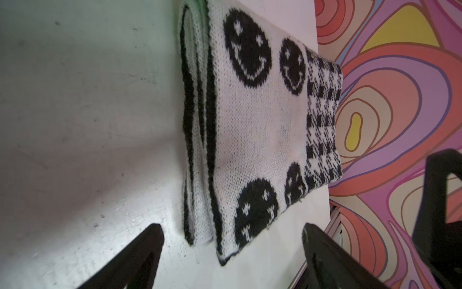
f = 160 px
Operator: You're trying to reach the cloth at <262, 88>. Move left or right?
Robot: Right!
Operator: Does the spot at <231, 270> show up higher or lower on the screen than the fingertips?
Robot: Lower
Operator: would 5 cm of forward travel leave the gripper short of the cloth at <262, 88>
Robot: yes
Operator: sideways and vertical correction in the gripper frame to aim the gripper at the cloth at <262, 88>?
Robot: 3.0 cm right, 6.0 cm up
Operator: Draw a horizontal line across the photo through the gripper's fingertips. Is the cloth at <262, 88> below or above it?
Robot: Above
